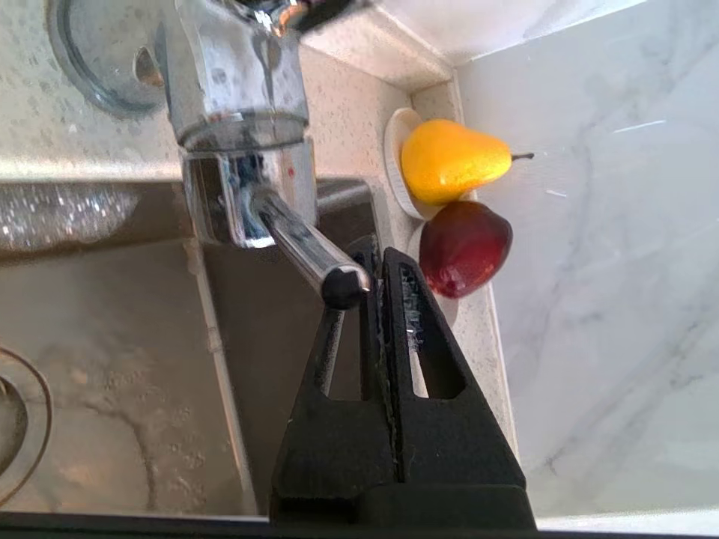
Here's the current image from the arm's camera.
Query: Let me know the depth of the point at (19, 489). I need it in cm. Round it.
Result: 33
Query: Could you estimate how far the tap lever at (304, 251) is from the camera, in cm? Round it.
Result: 12
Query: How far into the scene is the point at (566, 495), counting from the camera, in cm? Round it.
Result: 51
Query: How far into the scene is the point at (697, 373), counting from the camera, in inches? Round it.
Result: 18
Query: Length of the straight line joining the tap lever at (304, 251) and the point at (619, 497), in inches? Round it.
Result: 20
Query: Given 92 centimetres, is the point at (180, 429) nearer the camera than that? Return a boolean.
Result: true
